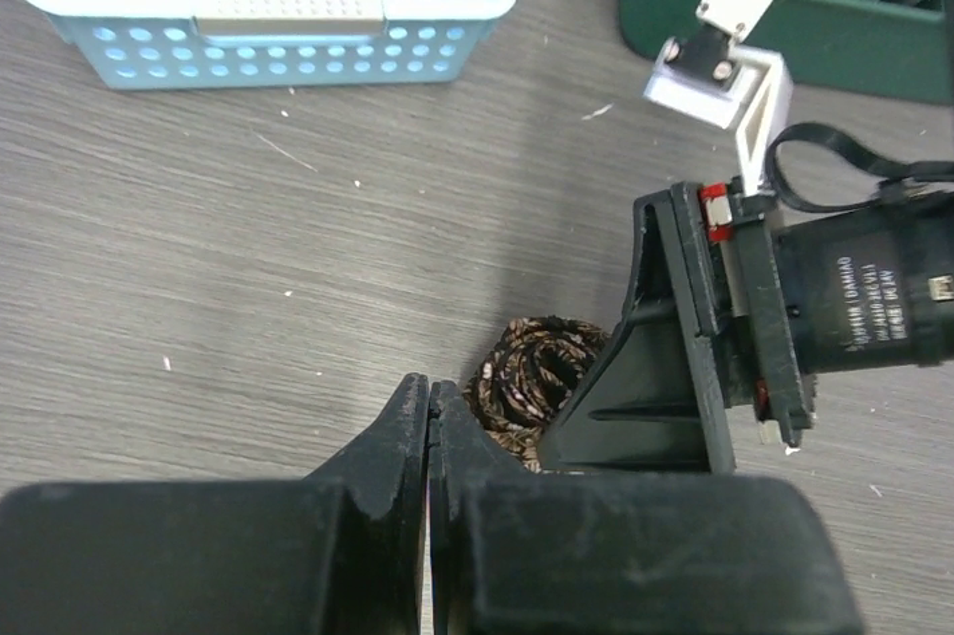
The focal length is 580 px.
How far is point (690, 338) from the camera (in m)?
0.185
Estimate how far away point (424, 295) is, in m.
0.321
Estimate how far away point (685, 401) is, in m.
0.204
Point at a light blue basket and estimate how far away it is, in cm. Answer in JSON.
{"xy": [145, 52], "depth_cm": 26.7}
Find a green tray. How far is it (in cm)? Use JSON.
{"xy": [859, 46], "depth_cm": 34.4}
